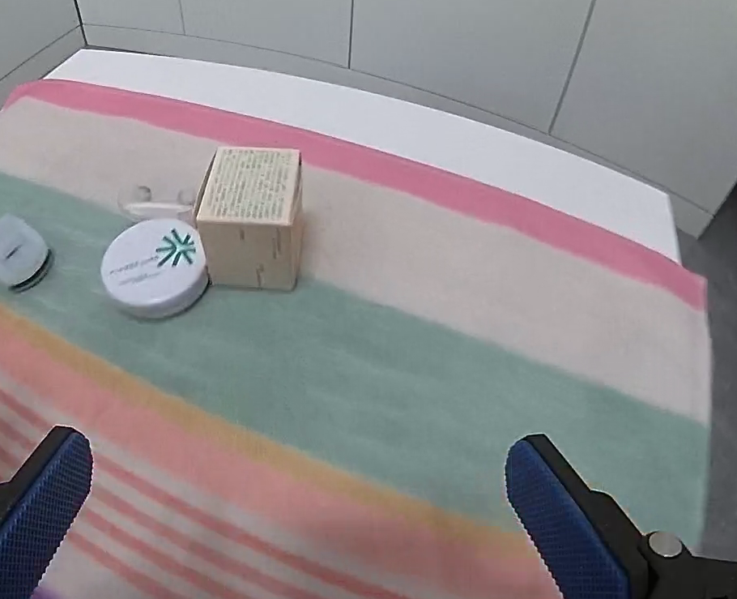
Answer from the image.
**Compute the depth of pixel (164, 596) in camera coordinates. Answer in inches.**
approximately 6.2 inches

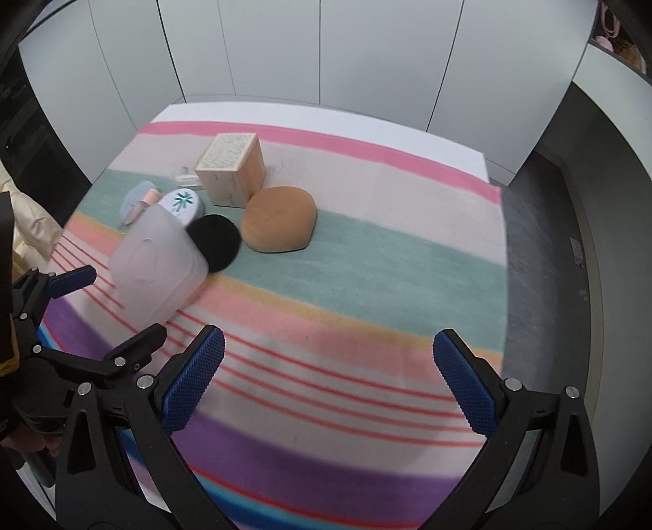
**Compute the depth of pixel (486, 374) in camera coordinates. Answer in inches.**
approximately 2.6 inches

